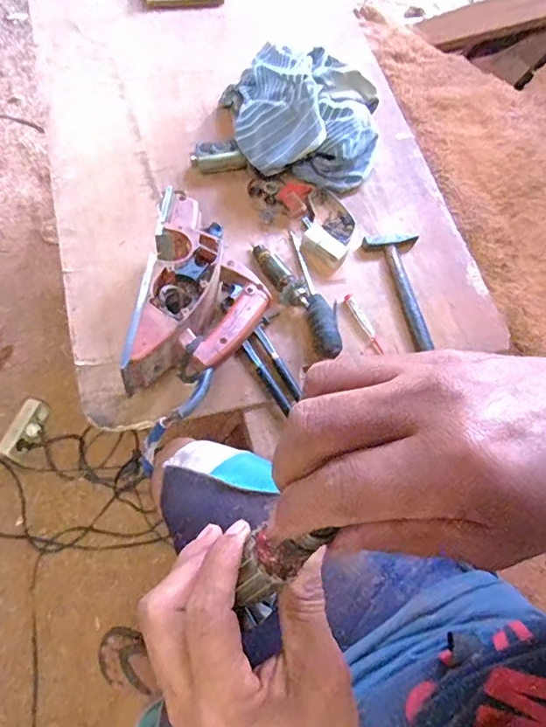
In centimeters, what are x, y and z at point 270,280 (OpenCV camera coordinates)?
(-0.3, -12.5, 76.8)

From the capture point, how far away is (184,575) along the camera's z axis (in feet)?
0.858

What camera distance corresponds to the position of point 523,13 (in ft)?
3.723

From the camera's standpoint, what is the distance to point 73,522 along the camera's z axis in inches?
48.58

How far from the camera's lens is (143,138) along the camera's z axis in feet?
2.797

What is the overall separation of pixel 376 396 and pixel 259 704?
15.2 cm

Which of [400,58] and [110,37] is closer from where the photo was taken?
[110,37]

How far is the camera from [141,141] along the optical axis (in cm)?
84.7

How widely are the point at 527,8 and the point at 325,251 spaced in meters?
0.856

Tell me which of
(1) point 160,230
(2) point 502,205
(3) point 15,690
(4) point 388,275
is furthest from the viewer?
(3) point 15,690

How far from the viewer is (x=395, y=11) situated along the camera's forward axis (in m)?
2.066

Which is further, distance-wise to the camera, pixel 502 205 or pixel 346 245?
pixel 502 205

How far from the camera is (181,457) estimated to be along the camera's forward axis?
61.4cm

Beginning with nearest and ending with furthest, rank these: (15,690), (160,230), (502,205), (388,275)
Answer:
(160,230) → (388,275) → (502,205) → (15,690)

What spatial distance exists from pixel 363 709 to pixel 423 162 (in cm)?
84.4

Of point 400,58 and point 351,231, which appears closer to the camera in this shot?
point 351,231

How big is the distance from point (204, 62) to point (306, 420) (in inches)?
37.01

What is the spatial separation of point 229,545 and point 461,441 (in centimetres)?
13.9

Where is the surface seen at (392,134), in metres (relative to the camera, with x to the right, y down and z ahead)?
(0.216, -0.416, 0.921)

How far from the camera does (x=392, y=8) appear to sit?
6.822ft

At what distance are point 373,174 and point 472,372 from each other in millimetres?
761

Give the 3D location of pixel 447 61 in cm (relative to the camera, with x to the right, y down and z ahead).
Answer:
(35.7, -61.8, 104.0)

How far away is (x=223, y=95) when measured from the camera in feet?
2.926
